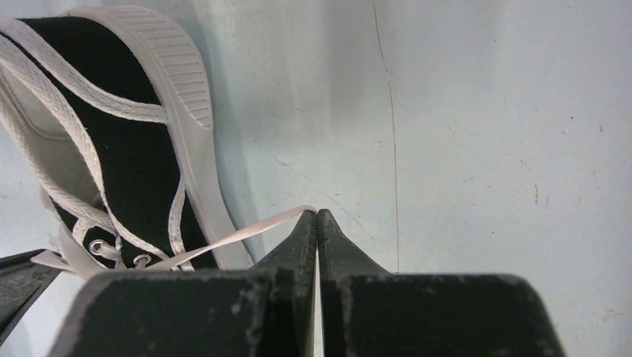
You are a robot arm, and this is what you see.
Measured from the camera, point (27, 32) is 11.9 centimetres away.
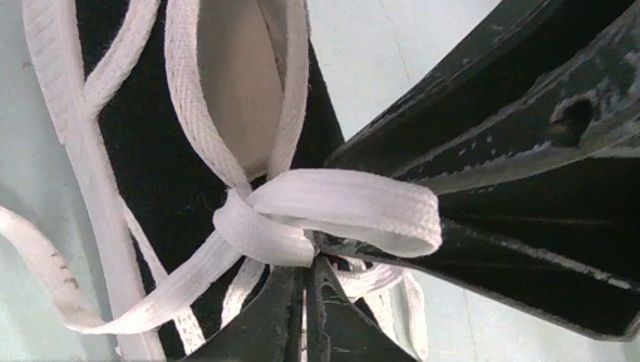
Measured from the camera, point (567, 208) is 11.1 centimetres away.
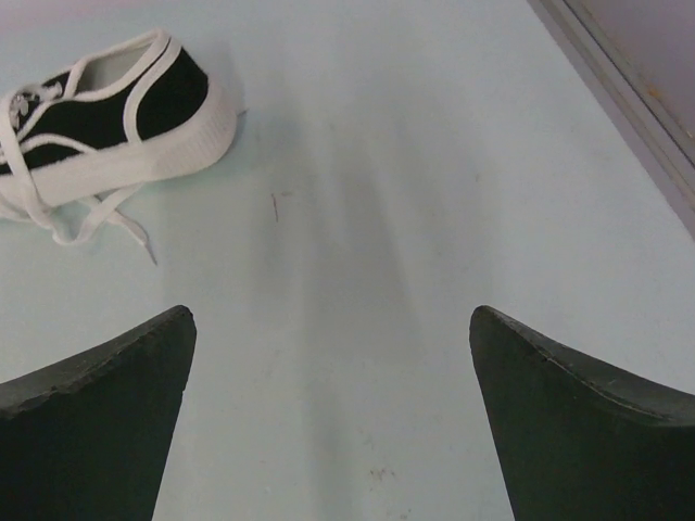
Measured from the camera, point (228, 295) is 28.9 centimetres away.
